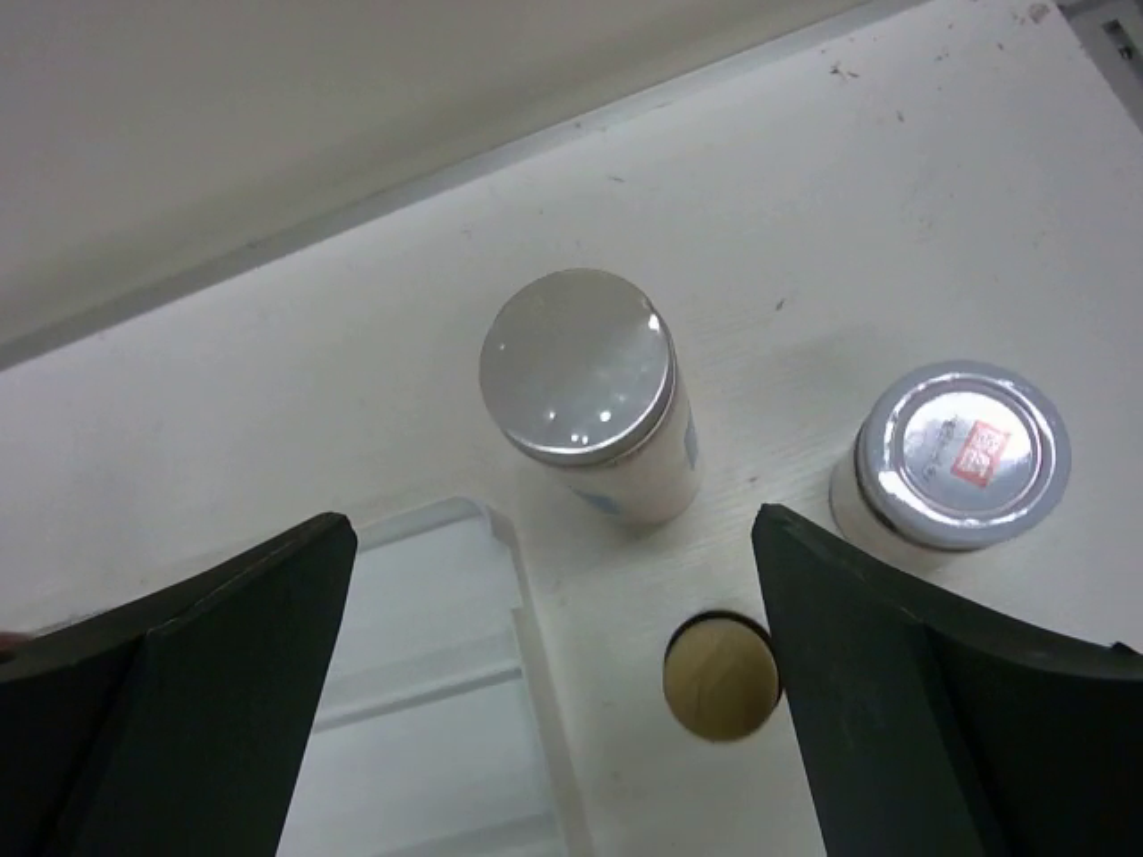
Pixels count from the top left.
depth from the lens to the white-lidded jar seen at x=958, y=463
0.223 meters
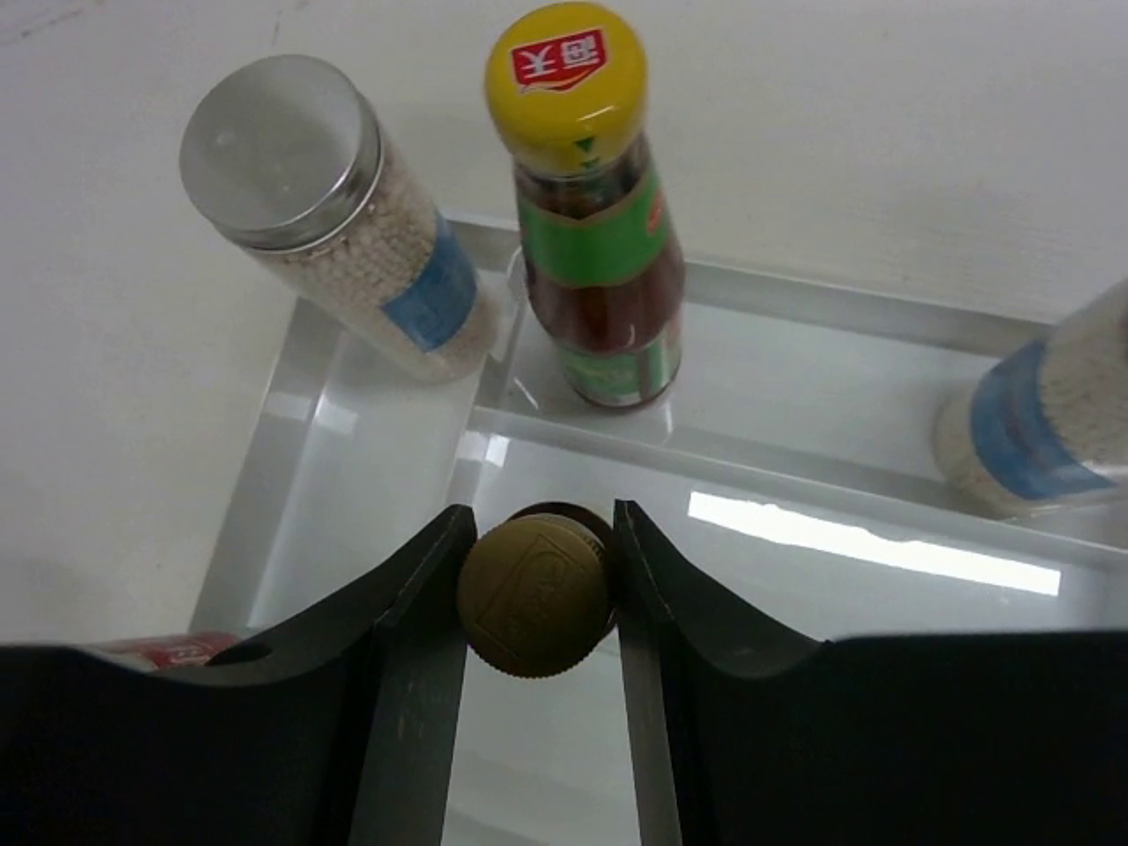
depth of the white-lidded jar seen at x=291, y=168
0.195 meters
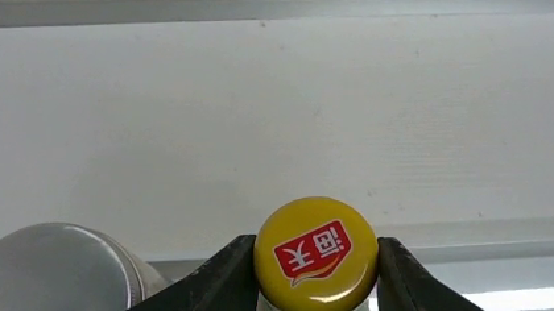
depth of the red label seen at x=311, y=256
0.131 meters
